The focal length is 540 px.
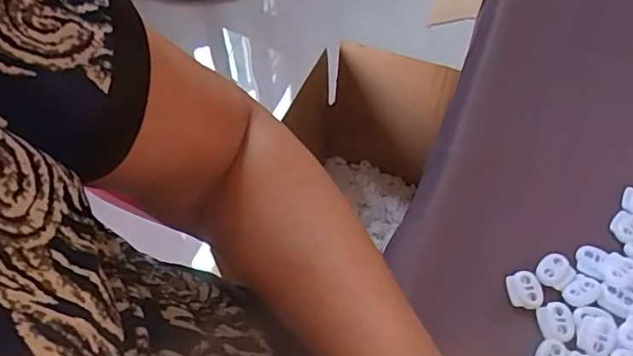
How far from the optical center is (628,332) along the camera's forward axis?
0.274 metres

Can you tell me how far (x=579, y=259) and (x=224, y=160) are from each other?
0.214m

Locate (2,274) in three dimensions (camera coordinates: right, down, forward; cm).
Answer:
(-9.8, 3.1, 17.9)

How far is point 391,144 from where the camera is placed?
851mm

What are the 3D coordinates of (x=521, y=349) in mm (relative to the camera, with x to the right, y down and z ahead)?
(113, 94, 285)

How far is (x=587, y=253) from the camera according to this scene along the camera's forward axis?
1.020 feet

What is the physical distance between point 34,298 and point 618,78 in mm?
525

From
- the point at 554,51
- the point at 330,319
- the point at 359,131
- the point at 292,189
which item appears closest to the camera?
the point at 330,319

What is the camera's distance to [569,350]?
0.278 metres

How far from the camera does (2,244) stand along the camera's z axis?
0.183 m

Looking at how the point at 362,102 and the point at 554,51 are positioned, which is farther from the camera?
the point at 362,102

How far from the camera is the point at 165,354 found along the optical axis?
0.909 feet

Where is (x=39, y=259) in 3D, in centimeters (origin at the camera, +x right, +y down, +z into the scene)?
(-9.5, 2.8, 19.4)

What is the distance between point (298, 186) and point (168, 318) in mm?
102

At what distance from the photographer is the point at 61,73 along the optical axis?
0.664 feet

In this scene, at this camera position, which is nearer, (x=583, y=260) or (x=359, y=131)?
(x=583, y=260)

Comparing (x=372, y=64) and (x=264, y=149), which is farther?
(x=372, y=64)

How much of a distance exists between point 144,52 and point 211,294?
166 mm

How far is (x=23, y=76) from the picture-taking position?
190 millimetres

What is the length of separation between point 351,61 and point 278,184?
524mm

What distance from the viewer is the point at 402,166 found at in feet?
2.941

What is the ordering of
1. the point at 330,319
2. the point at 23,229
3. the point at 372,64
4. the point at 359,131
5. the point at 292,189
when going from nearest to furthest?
the point at 23,229
the point at 330,319
the point at 292,189
the point at 372,64
the point at 359,131
